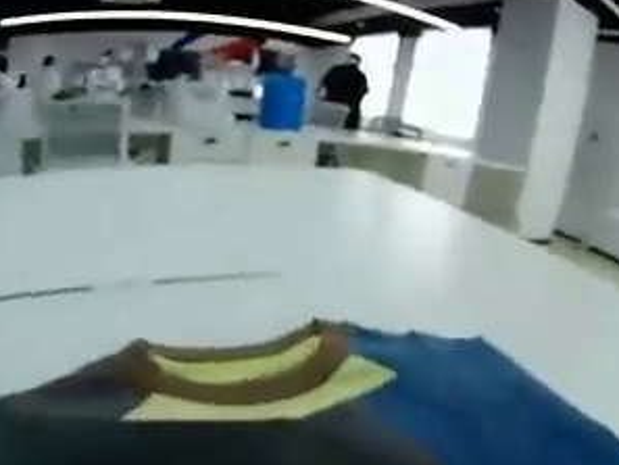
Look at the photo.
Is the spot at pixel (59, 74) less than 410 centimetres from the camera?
nope

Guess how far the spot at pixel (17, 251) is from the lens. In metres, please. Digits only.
0.377

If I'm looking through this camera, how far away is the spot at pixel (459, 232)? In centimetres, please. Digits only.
61.5

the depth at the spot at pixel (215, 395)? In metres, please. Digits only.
0.205

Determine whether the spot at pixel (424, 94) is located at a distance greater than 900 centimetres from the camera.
nope

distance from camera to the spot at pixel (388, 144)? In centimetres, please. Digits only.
278.4

